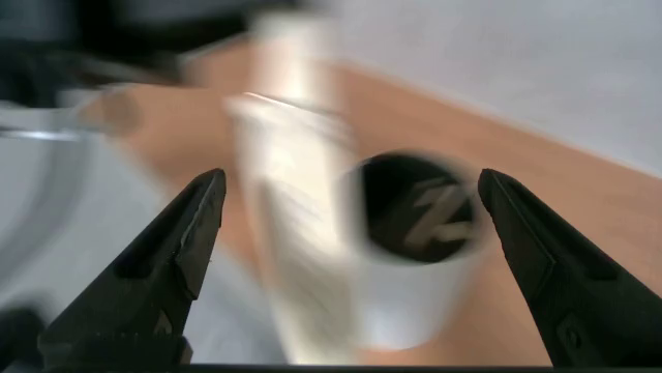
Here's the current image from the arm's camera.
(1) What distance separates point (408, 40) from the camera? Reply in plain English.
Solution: By my estimate, point (408, 40) is 75.4cm from the camera.
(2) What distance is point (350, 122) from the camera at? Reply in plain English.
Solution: Point (350, 122) has a depth from the camera of 81.1cm.
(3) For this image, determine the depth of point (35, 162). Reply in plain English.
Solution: By my estimate, point (35, 162) is 84.5cm from the camera.
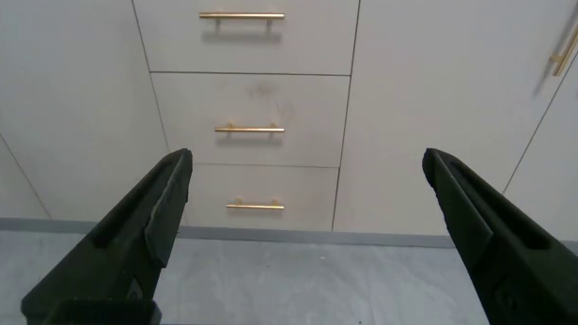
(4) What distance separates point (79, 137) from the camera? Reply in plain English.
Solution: By my estimate, point (79, 137) is 73.8cm from the camera.
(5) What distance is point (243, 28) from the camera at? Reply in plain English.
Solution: Point (243, 28) has a depth from the camera of 58.0cm.
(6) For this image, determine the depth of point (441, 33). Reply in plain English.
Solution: By my estimate, point (441, 33) is 59.2cm from the camera.
